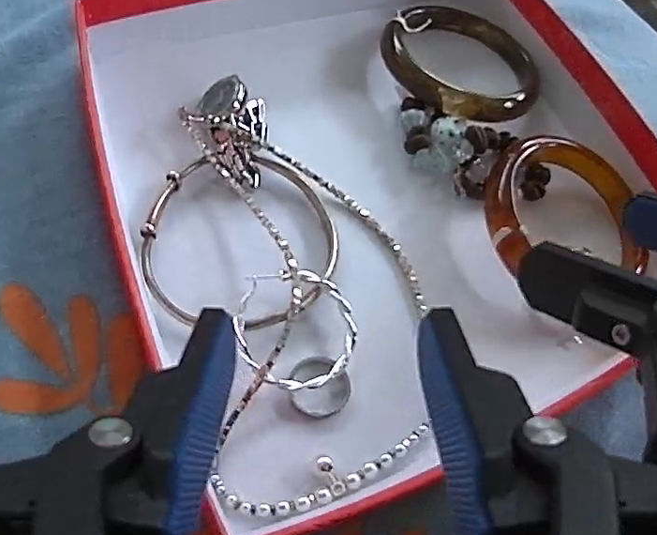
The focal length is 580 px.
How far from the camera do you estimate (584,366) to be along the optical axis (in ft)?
0.66

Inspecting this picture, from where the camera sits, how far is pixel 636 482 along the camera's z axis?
74 mm

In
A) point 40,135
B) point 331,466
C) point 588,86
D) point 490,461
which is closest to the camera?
point 490,461

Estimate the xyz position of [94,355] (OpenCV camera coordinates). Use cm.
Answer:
(-7.3, 3.0, 17.0)

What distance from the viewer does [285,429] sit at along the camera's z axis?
17.7 centimetres

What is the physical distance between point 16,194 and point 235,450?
0.391ft

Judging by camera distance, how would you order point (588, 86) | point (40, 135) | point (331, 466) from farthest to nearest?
point (588, 86)
point (40, 135)
point (331, 466)

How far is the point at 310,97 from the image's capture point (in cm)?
23.6

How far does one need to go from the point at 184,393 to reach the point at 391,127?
17.1cm

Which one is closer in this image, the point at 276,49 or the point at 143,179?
the point at 143,179

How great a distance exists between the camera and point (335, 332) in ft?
0.64

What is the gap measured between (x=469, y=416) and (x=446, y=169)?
0.15 metres

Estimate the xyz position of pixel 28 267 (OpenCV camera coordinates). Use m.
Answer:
(-0.102, 0.003, 0.178)

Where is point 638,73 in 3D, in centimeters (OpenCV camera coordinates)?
(18.3, -10.6, 28.8)

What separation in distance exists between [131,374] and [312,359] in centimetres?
5.8

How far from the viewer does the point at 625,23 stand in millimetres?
313

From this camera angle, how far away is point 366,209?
215 mm

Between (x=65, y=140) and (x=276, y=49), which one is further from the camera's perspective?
(x=276, y=49)

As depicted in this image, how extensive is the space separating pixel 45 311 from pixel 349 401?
0.337 feet

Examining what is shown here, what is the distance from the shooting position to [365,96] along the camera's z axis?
0.790 feet

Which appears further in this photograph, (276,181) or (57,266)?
(276,181)

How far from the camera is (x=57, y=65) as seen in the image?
0.720 ft

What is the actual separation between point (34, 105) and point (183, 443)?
0.18 m
